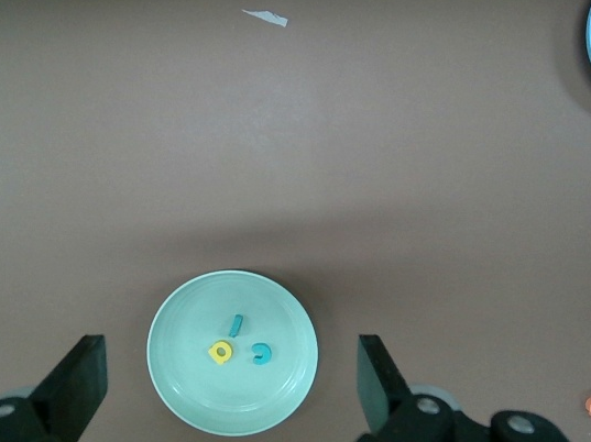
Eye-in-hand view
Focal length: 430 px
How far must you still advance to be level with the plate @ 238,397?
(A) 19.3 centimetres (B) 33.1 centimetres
B
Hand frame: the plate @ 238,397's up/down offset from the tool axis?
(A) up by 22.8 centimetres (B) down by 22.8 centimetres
B
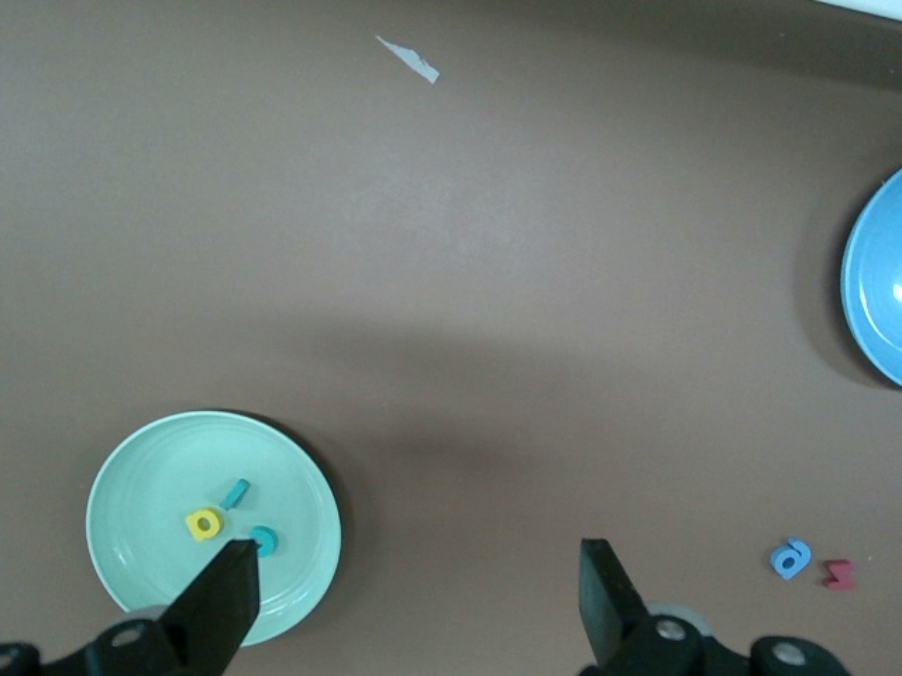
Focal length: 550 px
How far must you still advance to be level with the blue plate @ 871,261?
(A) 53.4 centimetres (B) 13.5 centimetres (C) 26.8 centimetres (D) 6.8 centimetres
C
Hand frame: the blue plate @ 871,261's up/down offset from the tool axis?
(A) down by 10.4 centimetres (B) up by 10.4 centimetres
B
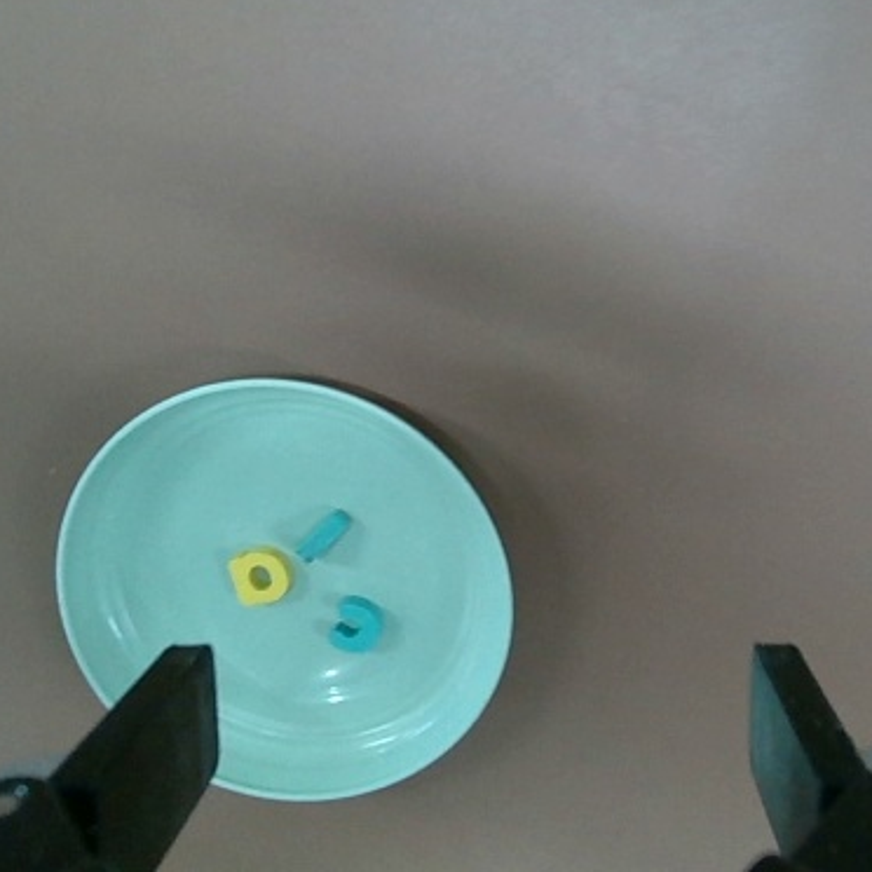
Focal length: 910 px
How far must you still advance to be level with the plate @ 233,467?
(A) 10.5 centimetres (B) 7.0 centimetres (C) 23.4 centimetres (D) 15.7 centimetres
C
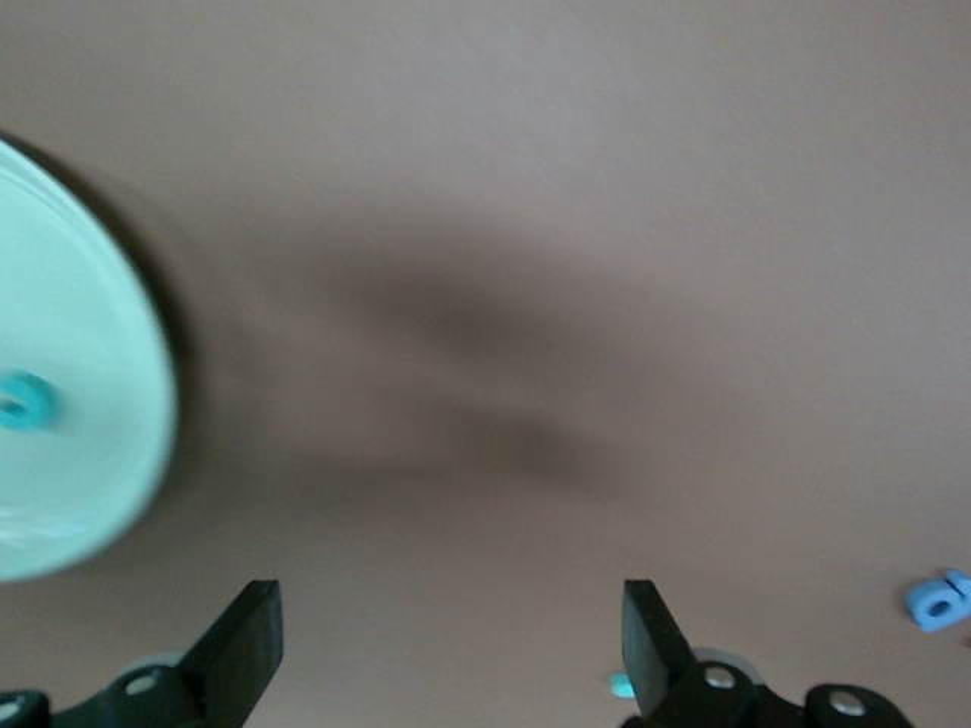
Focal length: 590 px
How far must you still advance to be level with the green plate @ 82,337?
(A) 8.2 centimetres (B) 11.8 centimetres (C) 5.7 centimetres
A
